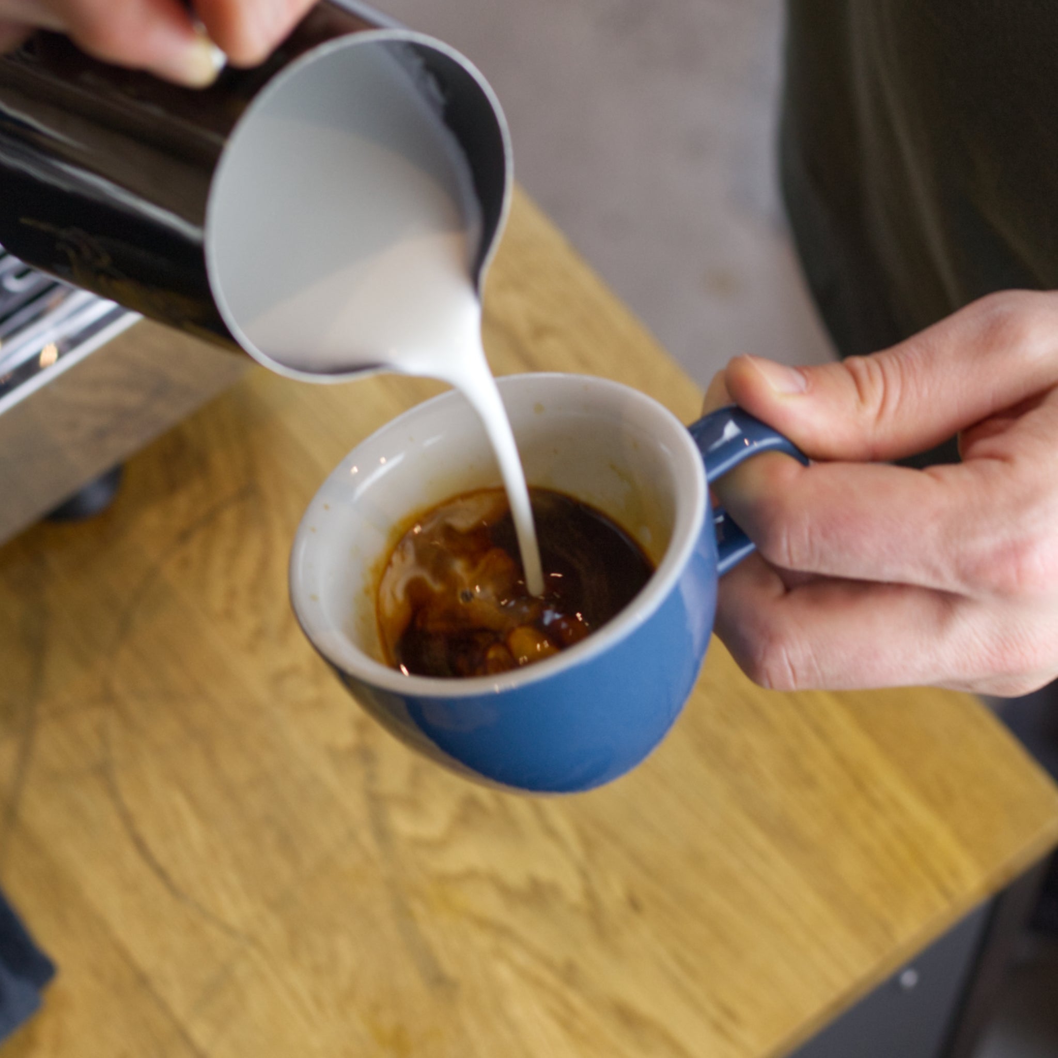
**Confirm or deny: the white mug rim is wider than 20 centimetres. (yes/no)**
No.

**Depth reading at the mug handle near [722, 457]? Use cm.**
Around 38.5 centimetres.

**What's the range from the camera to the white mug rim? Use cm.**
Around 34.8 centimetres.

